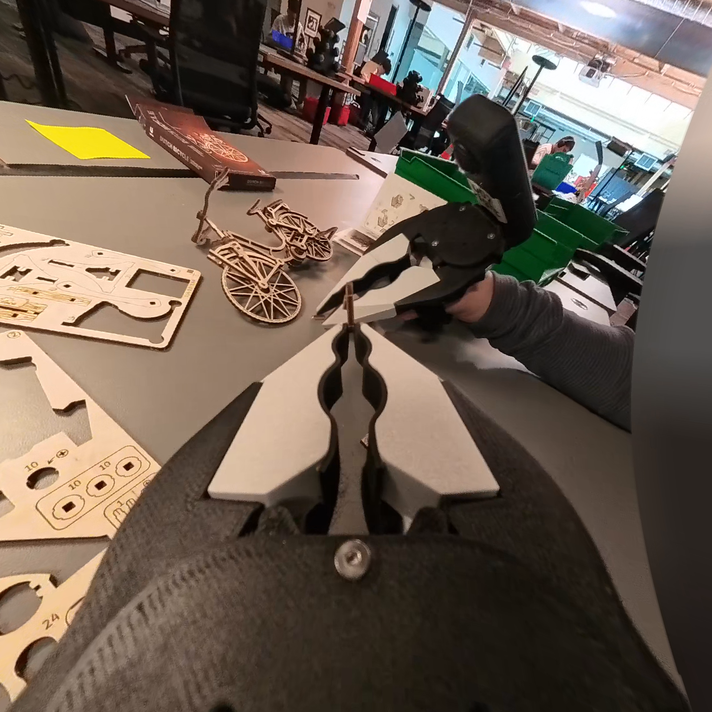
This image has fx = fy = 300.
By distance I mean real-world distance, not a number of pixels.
As the crow flies, pixel [357, 388] to pixel [244, 33] is 227.4 cm.
Pixel [429, 586] and pixel [321, 254] are 31.8 cm apart.
Between pixel [131, 439] and pixel [474, 350], the distance is 30.1 cm.
The picture puts pixel [82, 40] at a depth of 320.9 cm.
